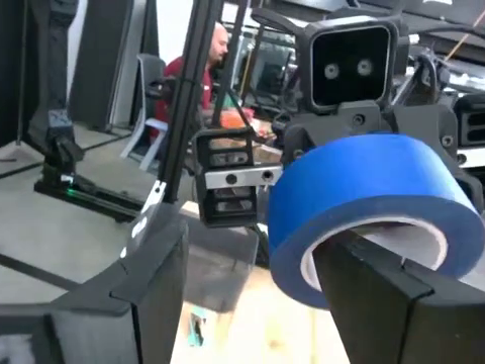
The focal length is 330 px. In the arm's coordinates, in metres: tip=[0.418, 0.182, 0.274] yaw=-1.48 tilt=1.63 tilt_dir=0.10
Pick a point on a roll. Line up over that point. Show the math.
Roll: pixel (370, 192)
Where the gripper would land: (258, 236)
Error right in the image ≈ 0.021 m
Error up in the image ≈ -0.019 m (measured parallel to the ground, though from here the point appears above the landing spot)
Image right, in the arm's axes = (cos(yaw), sin(yaw)) = (cos(-1.48), sin(-1.48)) = (0.091, -0.996)
Image up, in the arm's axes = (-sin(yaw), cos(yaw)) = (0.996, 0.091)
Move = error right × image right + error up × image up = 0.021 × (0.091, -0.996) + (-0.019) × (0.996, 0.091) = (-0.017, -0.023) m
New position = tip + move = (0.418, 0.182) + (-0.017, -0.023) = (0.401, 0.159) m
Distance to move = √((-0.017)² + (-0.023)²) = 0.029 m
Already lined up (within 0.02 m)? 0.029 ≥ 0.02, so no
